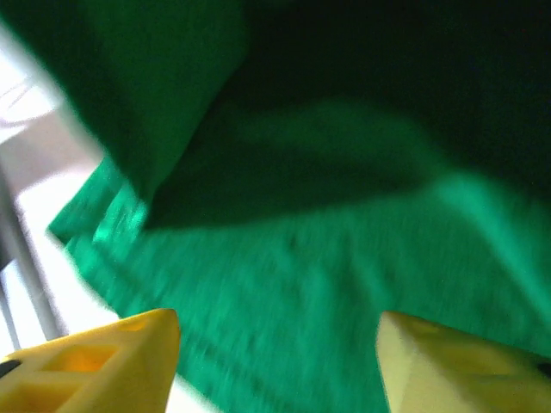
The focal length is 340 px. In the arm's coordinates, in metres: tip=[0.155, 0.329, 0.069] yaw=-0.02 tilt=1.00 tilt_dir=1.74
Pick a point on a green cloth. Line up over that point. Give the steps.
Green cloth: pixel (328, 163)
Spot straight below the gripper: (314, 349)
Error right in the image ~ 0.012 m
Error up in the image ~ 0.090 m
Image right, in the arm's axes = (cos(yaw), sin(yaw)) = (cos(-0.02), sin(-0.02)) = (1.000, -0.020)
Image up, in the arm's axes = (-sin(yaw), cos(yaw)) = (0.020, 1.000)
Move = error right * image right + error up * image up = 0.012 * (1.000, -0.020) + 0.090 * (0.020, 1.000) = (0.014, 0.090) m
Target = tip + move = (0.155, 0.329) + (0.014, 0.090) = (0.169, 0.419) m
Length of the move = sqrt(0.014**2 + 0.090**2) = 0.091 m
Lined up before the move (within 0.02 m)? 0.091 >= 0.02, so no
